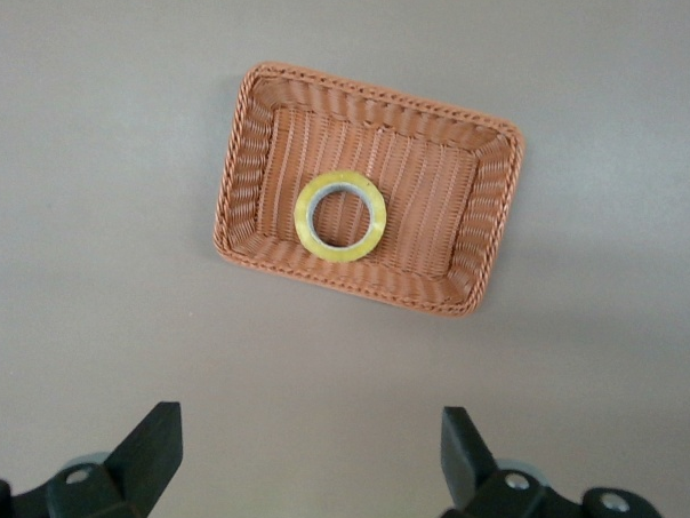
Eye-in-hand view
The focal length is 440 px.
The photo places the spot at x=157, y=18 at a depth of 572 millimeters.
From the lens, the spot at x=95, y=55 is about 581 millimeters away.
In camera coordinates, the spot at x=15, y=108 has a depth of 594 millimeters.
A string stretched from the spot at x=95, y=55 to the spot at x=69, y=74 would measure 45 millimeters.
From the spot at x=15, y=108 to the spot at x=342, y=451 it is 664 millimeters.
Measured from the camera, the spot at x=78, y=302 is 632 millimeters away.
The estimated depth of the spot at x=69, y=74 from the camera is 585 millimeters.
